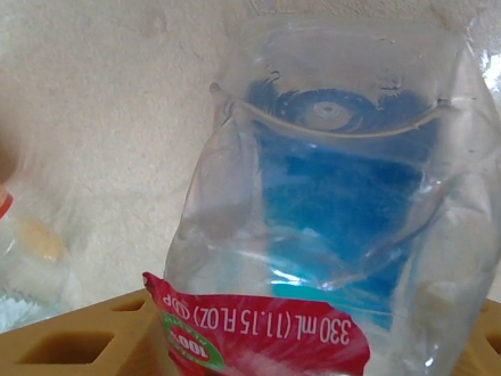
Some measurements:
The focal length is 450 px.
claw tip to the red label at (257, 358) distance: 0.032 m.
